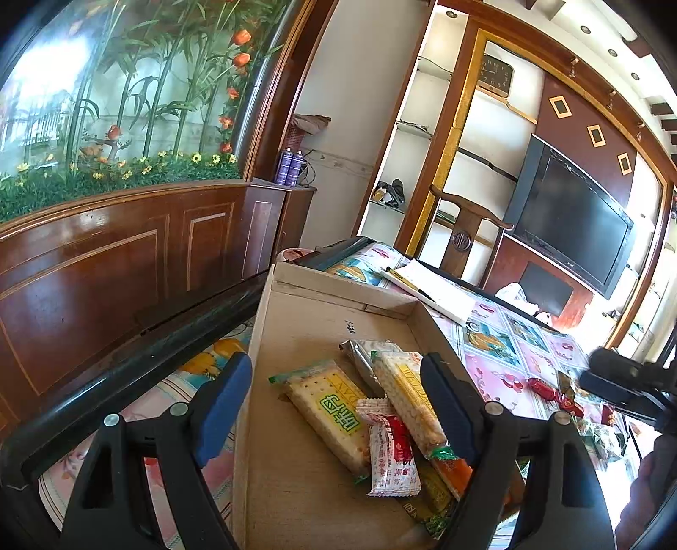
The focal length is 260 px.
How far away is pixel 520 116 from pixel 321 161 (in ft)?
4.684

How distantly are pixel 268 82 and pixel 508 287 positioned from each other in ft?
6.002

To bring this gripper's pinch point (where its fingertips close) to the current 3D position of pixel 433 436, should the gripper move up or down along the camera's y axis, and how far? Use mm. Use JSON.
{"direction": "down", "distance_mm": 55}

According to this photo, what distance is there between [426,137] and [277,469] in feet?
5.506

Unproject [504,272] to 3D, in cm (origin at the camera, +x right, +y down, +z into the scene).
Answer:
(112.0, -8.4, 148.5)

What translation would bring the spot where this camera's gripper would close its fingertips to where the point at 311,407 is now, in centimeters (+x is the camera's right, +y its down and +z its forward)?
(-1.7, 5.1, 3.7)

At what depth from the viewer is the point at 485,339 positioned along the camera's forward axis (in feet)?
1.346

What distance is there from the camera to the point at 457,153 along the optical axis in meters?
1.335

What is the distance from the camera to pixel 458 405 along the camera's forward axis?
0.236 feet

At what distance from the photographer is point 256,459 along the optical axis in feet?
0.446

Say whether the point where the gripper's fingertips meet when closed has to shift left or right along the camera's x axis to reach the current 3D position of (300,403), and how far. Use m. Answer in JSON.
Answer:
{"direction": "left", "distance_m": 0.026}

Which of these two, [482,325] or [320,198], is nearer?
[482,325]

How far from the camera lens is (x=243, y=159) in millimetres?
1141

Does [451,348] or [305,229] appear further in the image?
[305,229]

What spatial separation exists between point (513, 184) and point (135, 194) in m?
1.930

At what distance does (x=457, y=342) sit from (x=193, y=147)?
3.731 ft

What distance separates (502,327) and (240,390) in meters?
0.562

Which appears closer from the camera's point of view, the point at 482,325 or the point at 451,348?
the point at 451,348

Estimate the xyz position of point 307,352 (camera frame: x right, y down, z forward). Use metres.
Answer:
(-0.028, 0.065, 0.243)

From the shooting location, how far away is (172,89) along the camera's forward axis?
59.1 centimetres

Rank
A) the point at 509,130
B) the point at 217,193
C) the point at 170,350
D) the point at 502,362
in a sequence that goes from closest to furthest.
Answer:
the point at 170,350, the point at 502,362, the point at 217,193, the point at 509,130

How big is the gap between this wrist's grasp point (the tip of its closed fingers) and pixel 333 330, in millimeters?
156

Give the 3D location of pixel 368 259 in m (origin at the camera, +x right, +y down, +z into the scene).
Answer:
(0.067, -0.055, 0.550)

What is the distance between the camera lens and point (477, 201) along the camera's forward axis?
1.408 meters

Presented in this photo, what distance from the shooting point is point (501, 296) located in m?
1.341

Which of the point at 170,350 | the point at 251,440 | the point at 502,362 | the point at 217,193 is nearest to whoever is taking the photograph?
the point at 251,440

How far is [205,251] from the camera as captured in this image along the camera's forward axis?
109.8 centimetres
